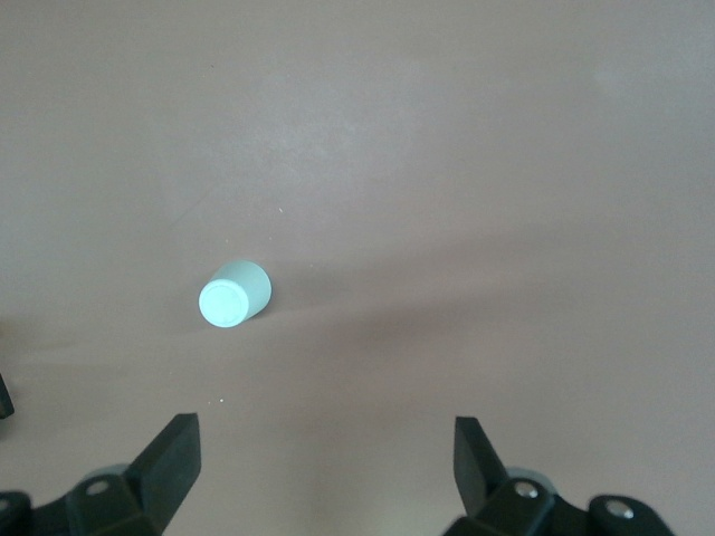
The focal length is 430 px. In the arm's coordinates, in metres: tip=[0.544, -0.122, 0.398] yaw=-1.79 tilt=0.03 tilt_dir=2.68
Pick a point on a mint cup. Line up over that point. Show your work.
Mint cup: pixel (237, 293)
Spot straight below the gripper: (351, 270)
Error right in the image ~ -0.125 m
Error up in the image ~ -0.010 m
Image right, in the arm's axes = (cos(yaw), sin(yaw)) = (cos(-1.79), sin(-1.79)) = (-0.217, -0.976)
Image up, in the arm's axes = (-sin(yaw), cos(yaw)) = (0.976, -0.217)
Move = error right * image right + error up * image up = -0.125 * (-0.217, -0.976) + (-0.010) * (0.976, -0.217) = (0.017, 0.124) m
New position = tip + move = (0.544, -0.122) + (0.017, 0.124) = (0.561, 0.002) m
Length of the move = sqrt(0.017**2 + 0.124**2) = 0.125 m
Lined up before the move (within 0.02 m)? 0.125 >= 0.02, so no
